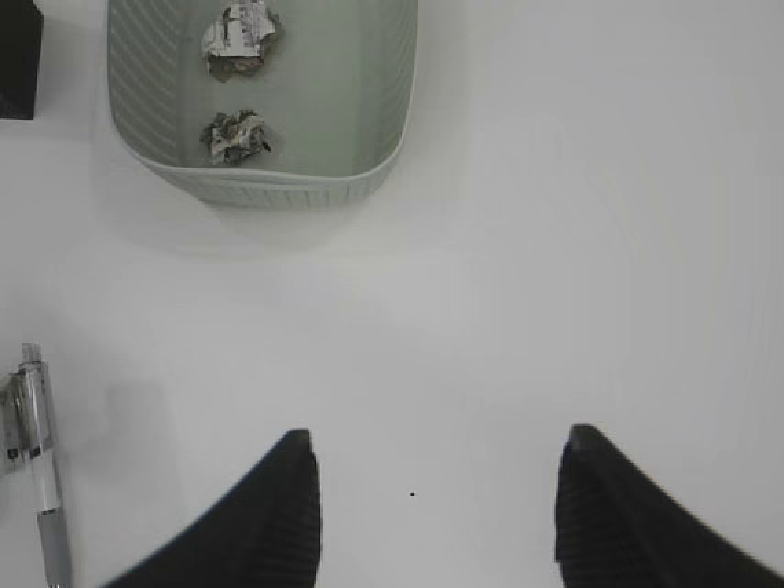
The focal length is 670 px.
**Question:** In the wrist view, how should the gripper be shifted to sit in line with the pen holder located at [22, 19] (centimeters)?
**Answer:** Left by 24.1 cm, up by 6.0 cm.

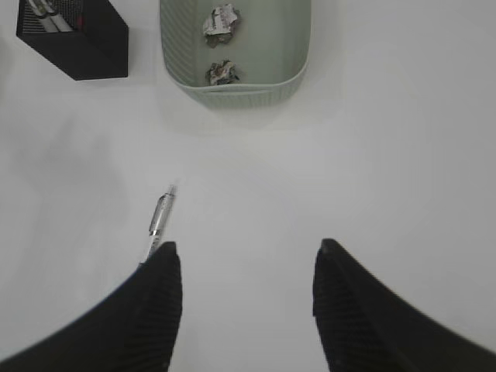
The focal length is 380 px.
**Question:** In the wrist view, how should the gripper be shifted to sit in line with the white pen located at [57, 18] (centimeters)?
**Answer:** Left by 20.2 cm, up by 5.1 cm.

